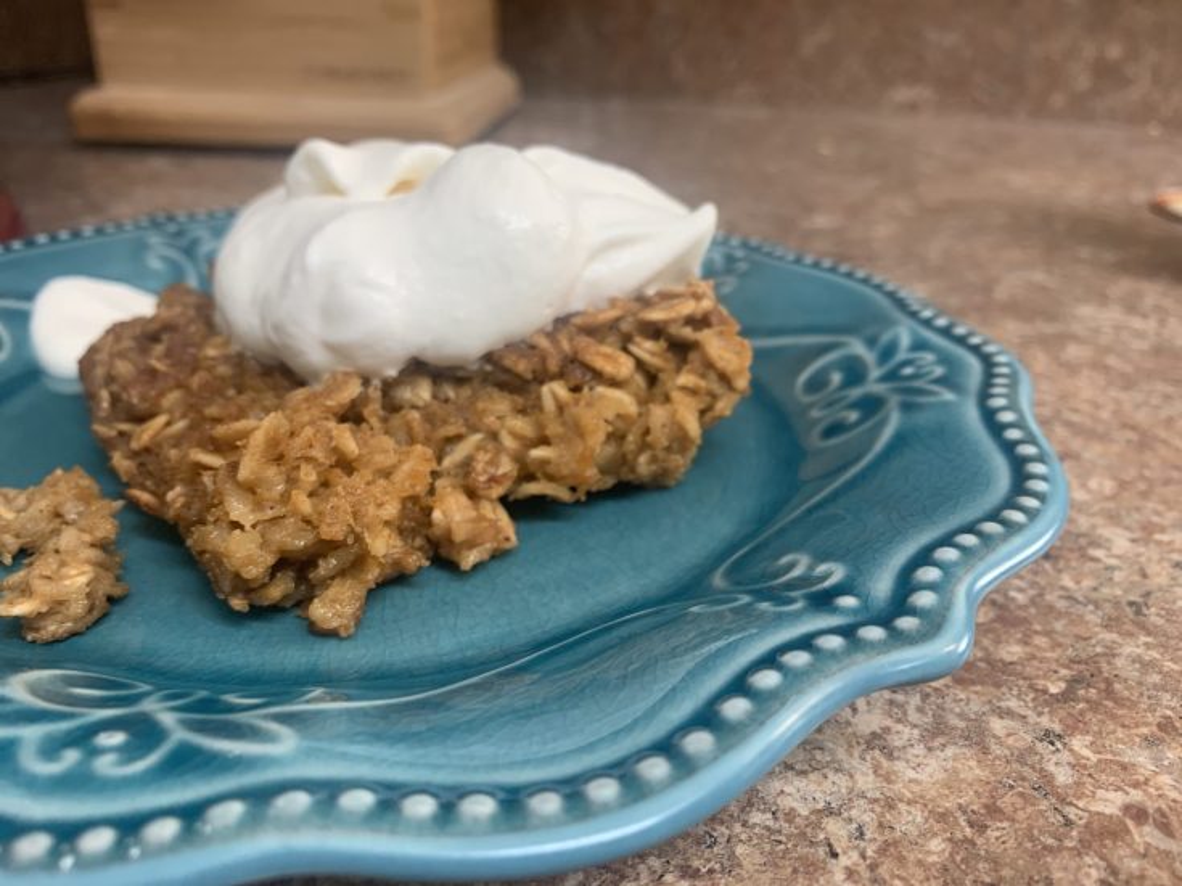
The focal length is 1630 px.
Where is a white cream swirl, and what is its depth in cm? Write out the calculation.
Position in the image: (441, 251)
Endpoints: (214, 280), (711, 217)
Size in pixels = √((711 - 214)² + (280 - 217)²) = 501 px
Physical size ≈ 7.0 cm
Distance = focal length · physical size / size in pixels = 1630 · 7.0 / 501 = 22.8 cm
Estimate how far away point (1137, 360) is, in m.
0.303
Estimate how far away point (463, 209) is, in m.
0.223
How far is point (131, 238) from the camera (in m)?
0.299
